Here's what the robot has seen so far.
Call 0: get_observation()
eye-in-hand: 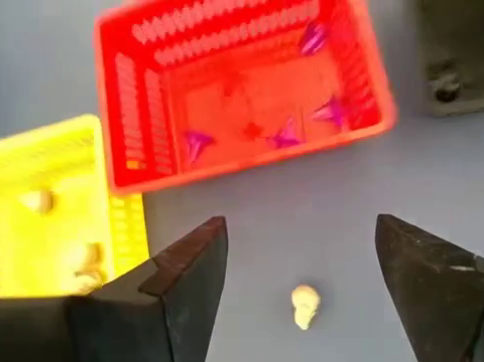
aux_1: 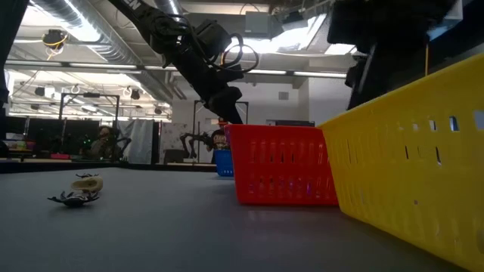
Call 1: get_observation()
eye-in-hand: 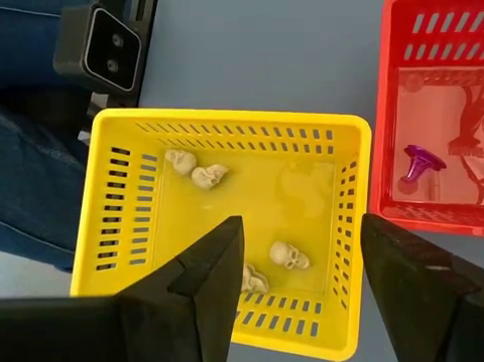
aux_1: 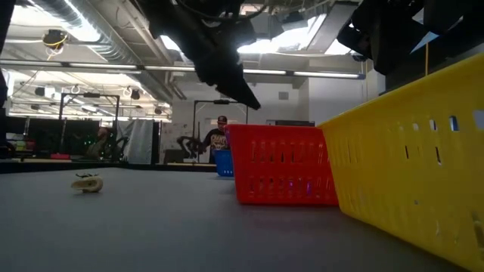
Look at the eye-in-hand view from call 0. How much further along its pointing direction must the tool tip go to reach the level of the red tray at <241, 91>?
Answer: around 5.8 in
